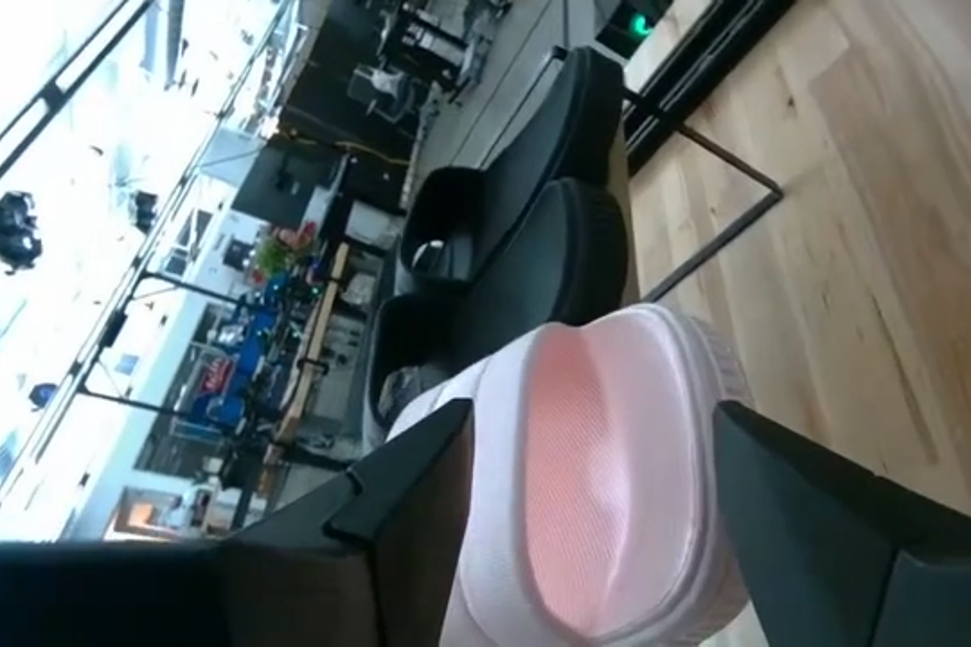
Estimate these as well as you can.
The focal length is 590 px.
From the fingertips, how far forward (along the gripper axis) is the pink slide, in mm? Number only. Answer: 15
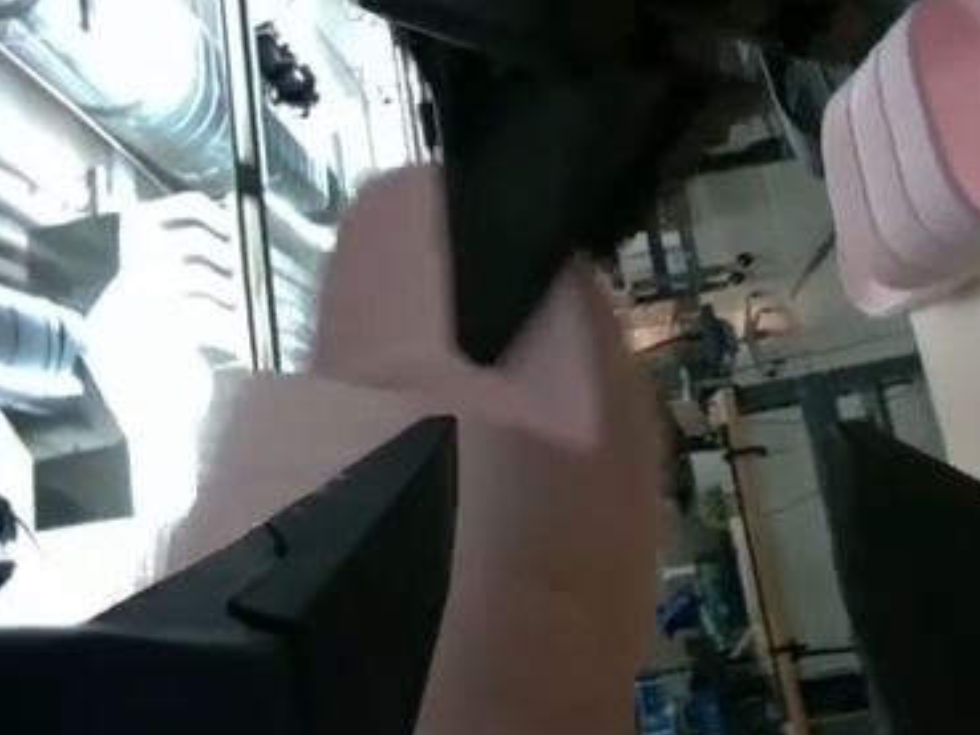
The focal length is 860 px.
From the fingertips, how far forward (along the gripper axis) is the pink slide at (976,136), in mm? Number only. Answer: 201
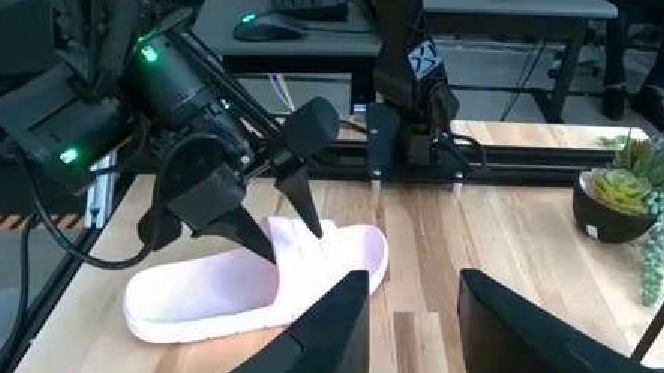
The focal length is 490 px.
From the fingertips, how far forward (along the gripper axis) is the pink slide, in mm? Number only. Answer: 302
